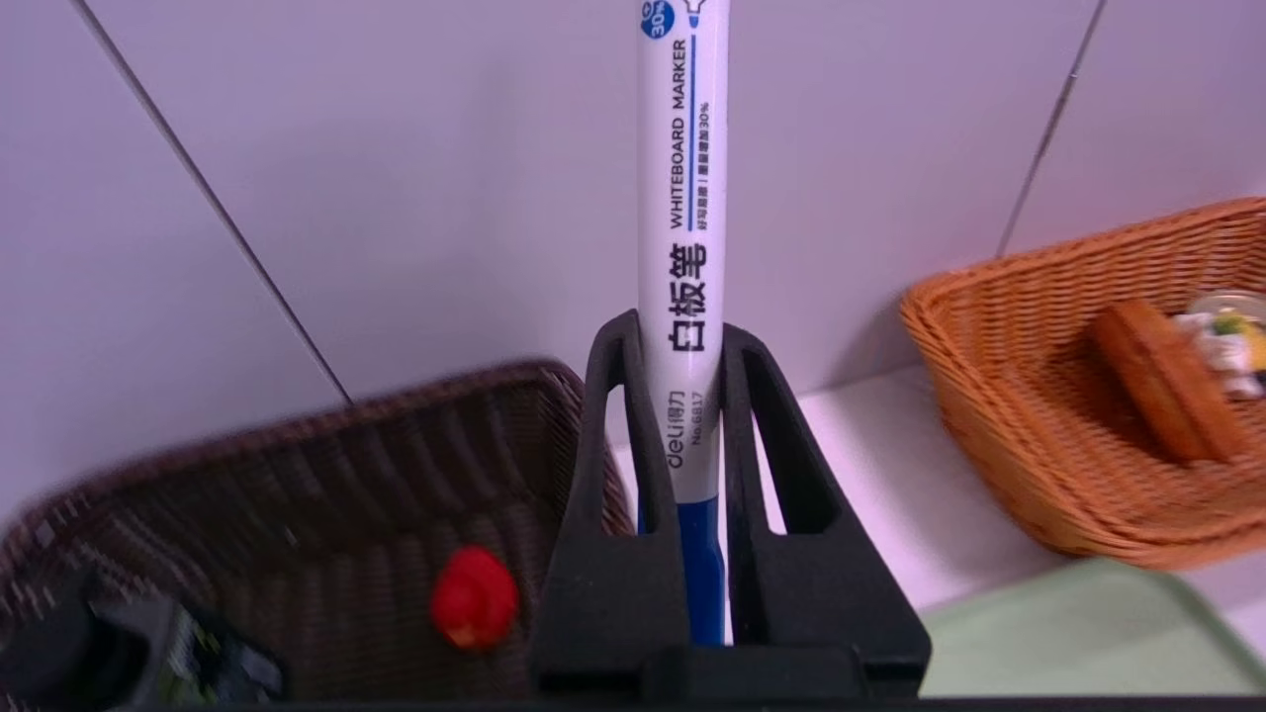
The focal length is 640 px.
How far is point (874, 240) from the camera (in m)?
0.37
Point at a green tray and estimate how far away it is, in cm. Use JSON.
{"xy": [1101, 629], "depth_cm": 33.3}
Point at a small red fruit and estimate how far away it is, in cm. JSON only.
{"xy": [477, 591], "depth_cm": 34.6}
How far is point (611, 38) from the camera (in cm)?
25.3
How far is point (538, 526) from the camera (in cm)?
39.7
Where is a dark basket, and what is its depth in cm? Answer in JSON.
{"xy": [297, 522], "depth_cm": 37.1}
